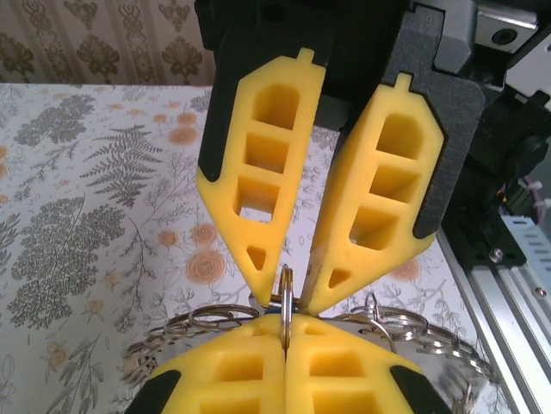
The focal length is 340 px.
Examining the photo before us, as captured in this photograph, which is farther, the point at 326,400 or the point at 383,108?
the point at 383,108

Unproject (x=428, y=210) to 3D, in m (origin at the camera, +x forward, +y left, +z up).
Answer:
(0.084, -0.038, -0.001)

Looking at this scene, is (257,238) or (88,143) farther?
(88,143)

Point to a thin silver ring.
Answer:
[284,294]

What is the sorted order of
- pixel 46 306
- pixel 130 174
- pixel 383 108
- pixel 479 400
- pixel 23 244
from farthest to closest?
pixel 130 174, pixel 23 244, pixel 46 306, pixel 479 400, pixel 383 108

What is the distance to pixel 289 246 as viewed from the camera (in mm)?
362

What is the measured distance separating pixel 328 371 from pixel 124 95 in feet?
1.87

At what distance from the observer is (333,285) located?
8.8 cm

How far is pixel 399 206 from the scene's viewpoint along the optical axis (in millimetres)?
84

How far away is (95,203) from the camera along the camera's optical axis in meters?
0.39

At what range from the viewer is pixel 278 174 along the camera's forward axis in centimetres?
8.4

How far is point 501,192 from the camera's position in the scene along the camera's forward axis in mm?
376

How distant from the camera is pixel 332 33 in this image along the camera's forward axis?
3.30 inches

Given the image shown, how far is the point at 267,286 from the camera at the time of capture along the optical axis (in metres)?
0.09

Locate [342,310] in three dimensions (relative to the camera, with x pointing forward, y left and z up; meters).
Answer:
(0.317, -0.060, -0.098)

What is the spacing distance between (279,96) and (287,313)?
0.06m

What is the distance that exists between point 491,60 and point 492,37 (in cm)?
1.1

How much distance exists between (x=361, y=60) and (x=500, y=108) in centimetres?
27.0
